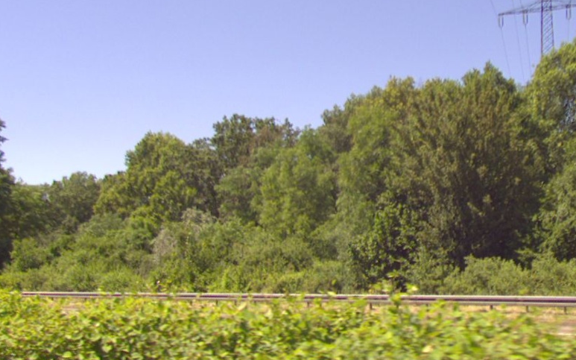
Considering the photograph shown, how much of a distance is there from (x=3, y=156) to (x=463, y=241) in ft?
210

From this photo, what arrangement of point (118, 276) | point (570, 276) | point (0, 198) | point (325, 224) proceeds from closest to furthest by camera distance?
point (570, 276)
point (325, 224)
point (118, 276)
point (0, 198)

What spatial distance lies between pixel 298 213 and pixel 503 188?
17.9 metres

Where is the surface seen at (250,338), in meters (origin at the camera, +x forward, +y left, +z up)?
(4.79, 0.24, -1.01)

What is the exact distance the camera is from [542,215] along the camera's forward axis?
2933cm

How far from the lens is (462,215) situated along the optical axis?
29.3 m

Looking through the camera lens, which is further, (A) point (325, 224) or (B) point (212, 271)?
(A) point (325, 224)

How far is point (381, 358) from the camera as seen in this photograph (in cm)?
522

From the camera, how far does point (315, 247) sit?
45.2m

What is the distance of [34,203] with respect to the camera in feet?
270

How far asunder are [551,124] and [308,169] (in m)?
16.3

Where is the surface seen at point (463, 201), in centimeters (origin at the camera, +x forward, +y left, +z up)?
(2983, -715, -84)

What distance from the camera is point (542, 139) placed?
34.9 m

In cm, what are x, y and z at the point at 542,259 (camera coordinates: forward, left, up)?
(2832, -999, -297)

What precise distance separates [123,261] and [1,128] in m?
34.1

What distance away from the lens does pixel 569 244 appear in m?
27.8

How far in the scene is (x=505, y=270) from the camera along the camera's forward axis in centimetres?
2778

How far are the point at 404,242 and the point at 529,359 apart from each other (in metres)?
27.8

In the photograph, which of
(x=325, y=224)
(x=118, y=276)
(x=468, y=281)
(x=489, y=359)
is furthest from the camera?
(x=118, y=276)

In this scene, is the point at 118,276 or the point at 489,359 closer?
the point at 489,359

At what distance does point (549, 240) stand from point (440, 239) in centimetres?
432

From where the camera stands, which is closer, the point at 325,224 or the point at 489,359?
the point at 489,359

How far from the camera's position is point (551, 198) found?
28569 millimetres
